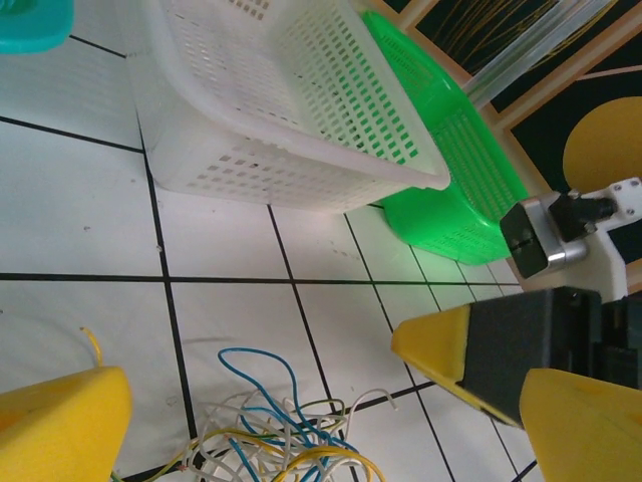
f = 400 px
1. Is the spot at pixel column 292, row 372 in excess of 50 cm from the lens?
No.
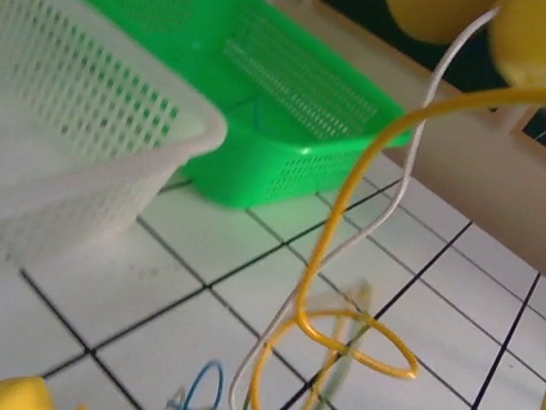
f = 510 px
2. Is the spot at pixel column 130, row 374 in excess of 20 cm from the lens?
Yes.
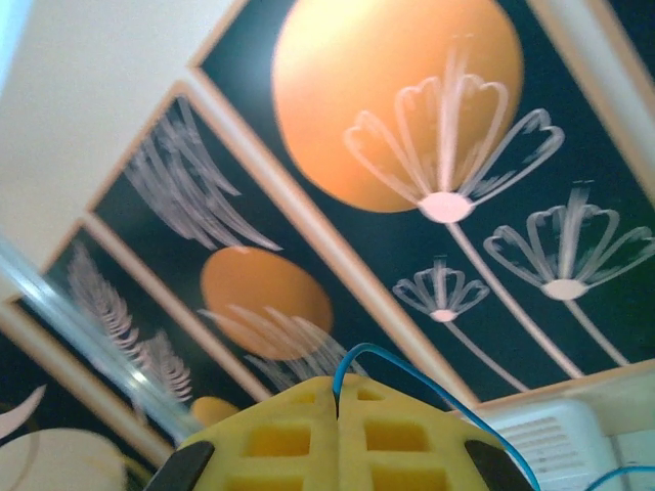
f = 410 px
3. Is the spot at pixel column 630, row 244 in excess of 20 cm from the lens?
Yes.
